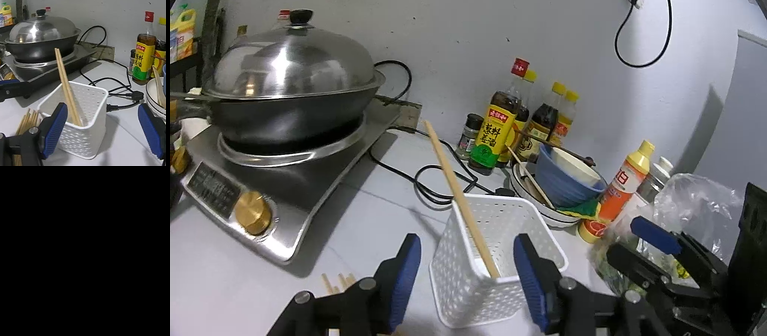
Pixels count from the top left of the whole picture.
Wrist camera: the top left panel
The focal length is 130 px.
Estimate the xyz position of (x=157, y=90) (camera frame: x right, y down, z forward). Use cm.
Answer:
(20.1, 2.4, 30.8)

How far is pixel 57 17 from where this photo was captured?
45.3 centimetres

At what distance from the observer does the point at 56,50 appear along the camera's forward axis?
274mm

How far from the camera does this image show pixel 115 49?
1.950 feet

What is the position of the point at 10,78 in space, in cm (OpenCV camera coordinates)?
(-21.8, -0.8, 34.1)

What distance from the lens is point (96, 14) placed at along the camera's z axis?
0.57m

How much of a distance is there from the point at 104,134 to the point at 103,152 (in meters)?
0.04

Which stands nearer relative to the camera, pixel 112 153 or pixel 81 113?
pixel 112 153

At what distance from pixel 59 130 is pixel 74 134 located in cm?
9.6

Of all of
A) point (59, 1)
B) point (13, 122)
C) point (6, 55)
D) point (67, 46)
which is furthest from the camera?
point (59, 1)

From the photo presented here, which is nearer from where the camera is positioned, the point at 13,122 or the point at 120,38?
the point at 13,122

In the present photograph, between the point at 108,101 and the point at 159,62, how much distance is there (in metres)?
0.24

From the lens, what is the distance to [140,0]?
40.0cm

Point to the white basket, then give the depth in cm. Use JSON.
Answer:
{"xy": [87, 114], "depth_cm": 30.1}

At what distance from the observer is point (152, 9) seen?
0.39 meters

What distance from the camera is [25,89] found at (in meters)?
0.16

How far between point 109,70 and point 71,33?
23.0 cm

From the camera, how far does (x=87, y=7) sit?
1.920 feet
